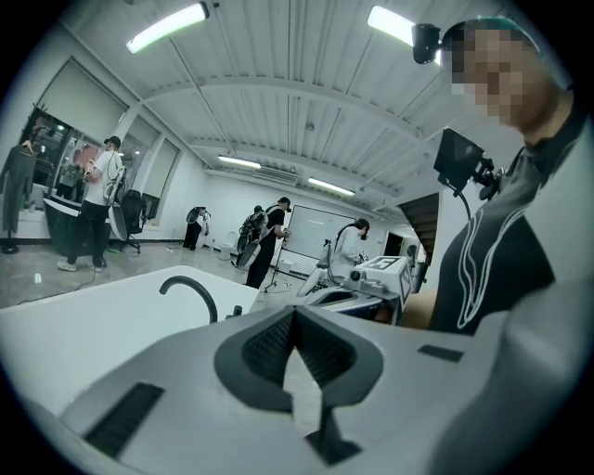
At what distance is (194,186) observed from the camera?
135.76 inches

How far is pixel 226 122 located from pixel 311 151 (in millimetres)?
1723

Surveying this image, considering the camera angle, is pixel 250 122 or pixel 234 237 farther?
pixel 234 237

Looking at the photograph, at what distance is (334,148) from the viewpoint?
2214 millimetres

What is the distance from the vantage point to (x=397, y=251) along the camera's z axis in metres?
4.046

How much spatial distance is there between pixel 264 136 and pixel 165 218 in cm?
305.9

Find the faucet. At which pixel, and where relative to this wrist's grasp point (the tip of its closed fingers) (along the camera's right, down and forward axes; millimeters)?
[201,290], offset (-247, 86, 199)

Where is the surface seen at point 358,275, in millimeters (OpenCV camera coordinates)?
(98, 59, 200)

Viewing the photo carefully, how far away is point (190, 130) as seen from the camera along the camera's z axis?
223.9cm

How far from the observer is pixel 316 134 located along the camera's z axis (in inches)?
77.36

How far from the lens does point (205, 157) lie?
3.256 metres

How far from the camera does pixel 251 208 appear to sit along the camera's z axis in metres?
3.926

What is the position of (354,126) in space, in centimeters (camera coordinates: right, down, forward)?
(83.7, -156.3, 158.7)

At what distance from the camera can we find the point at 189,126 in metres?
2.105

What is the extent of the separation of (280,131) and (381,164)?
1919 mm

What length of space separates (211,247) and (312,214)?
10.519 ft

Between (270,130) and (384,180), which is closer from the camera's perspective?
(270,130)

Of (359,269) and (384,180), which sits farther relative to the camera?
(384,180)
